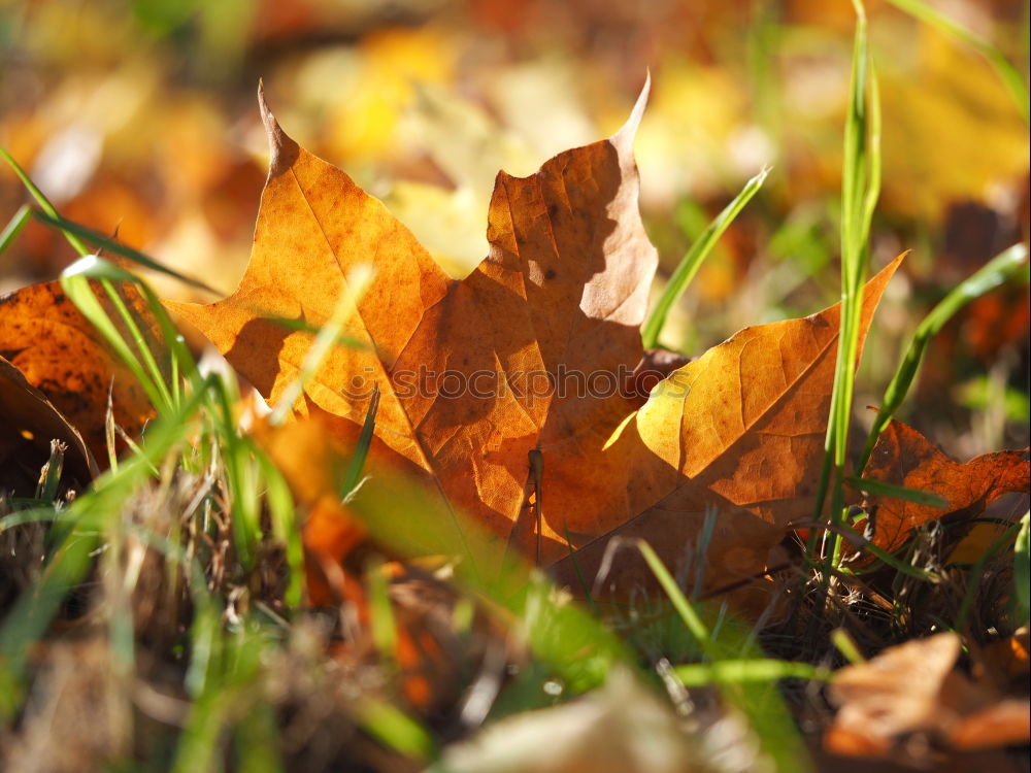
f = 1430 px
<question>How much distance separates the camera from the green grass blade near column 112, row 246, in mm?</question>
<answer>229</answer>
